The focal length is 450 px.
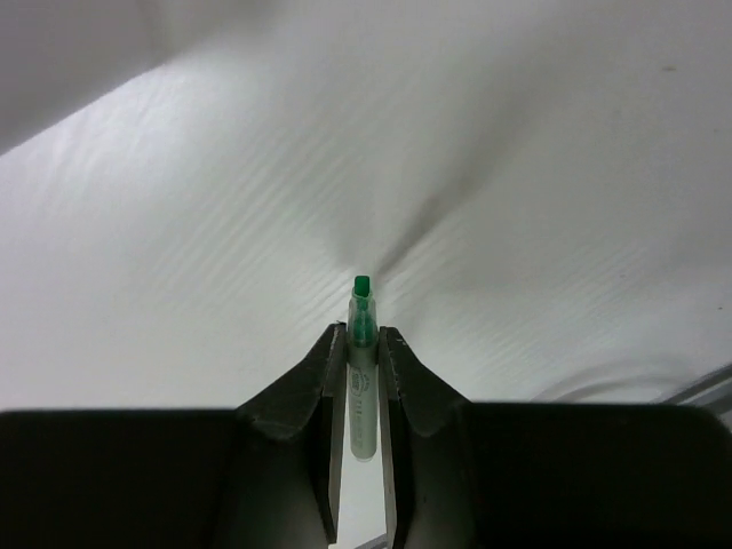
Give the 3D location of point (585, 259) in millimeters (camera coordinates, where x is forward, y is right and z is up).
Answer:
(157, 78, 5)

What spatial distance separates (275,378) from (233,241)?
6.8 cm

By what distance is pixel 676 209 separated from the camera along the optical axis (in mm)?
145

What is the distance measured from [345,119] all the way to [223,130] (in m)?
0.037

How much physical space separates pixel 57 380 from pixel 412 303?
0.164m

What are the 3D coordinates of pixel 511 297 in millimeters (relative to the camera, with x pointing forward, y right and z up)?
(167, 56, -9)

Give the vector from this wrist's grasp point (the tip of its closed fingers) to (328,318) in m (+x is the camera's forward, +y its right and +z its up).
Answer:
(0.027, -0.013, 0.003)

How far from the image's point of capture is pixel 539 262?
15.8 cm

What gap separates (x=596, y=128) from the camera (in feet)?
0.432

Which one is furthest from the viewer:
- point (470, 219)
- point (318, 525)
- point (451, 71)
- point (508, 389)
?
point (508, 389)

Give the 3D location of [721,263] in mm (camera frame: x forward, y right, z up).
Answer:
(156, 126, 3)

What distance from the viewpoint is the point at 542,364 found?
0.609ft

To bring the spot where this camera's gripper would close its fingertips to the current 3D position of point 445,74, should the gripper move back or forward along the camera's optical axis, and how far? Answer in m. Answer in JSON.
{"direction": "back", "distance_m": 0.024}

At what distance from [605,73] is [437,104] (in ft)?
0.153

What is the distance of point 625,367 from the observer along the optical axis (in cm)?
18.5

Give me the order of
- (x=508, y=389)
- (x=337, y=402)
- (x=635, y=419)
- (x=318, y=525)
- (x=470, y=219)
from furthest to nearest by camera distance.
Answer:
1. (x=508, y=389)
2. (x=470, y=219)
3. (x=337, y=402)
4. (x=318, y=525)
5. (x=635, y=419)

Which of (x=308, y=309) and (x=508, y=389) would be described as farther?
(x=508, y=389)

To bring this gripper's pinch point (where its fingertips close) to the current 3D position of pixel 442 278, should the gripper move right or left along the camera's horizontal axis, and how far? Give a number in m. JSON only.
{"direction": "right", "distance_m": 0.029}

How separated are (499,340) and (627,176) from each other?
75 millimetres

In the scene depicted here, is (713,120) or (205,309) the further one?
(205,309)

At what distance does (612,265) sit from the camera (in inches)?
6.22

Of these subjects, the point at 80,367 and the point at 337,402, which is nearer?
the point at 337,402

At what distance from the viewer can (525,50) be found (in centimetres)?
12.1

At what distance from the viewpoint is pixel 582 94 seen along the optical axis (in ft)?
0.415

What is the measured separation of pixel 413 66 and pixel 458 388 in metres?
0.132

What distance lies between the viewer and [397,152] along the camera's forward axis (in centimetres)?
13.8

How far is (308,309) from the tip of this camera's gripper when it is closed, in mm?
33
